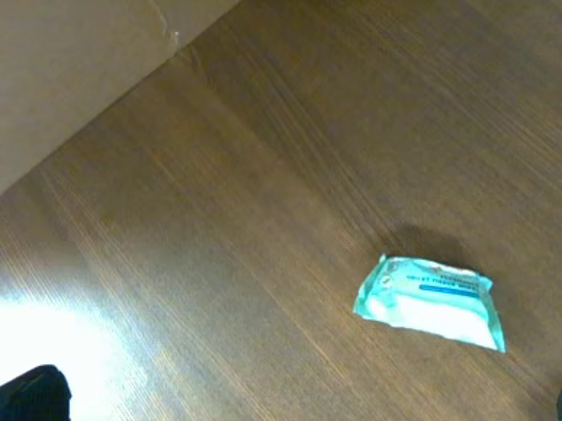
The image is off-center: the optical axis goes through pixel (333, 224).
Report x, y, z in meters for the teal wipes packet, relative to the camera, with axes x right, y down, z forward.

[0.073, 0.058, 0.391]

